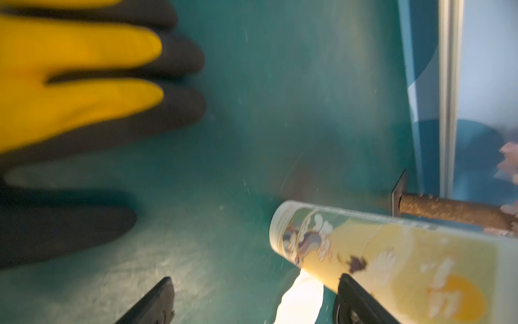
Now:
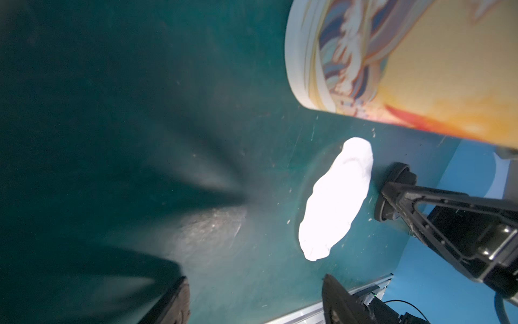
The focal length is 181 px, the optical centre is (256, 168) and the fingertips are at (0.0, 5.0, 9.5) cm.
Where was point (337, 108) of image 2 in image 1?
[288, 258]
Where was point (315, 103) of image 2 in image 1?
[282, 250]
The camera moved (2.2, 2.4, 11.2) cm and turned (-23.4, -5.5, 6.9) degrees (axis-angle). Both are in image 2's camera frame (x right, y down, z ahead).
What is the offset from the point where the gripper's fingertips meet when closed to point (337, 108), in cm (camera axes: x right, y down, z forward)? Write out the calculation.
Match in image 1: (288, 258)
Lens distortion: small, but non-square pixels can throw off triangulation
Estimated depth ~ 8.6 cm
Right of the camera = (x - centre x) * depth / focal length = (337 - 256) * 8.6 / 181 = 3.8 cm
Down from the camera = (y - centre y) * depth / focal length = (108 - 168) * 8.6 / 181 = -2.9 cm
Offset = (right, down, depth) - fingertips = (3.8, -2.9, 8.6) - (0.0, 5.0, 9.5) = (3.8, -7.9, -0.9) cm
Between the fingers? no
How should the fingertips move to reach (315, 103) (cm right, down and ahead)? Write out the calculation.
Match in image 1: (282, 250)
Lens distortion: small, but non-square pixels can throw off triangulation
Estimated depth ~ 9.5 cm
Right of the camera ~ 3.1 cm
Down from the camera ~ -3.2 cm
Offset = (right, down, depth) - fingertips = (3.1, -3.2, 9.5) - (0.0, 5.0, 9.5) = (3.1, -8.2, 0.0) cm
Between the fingers? no
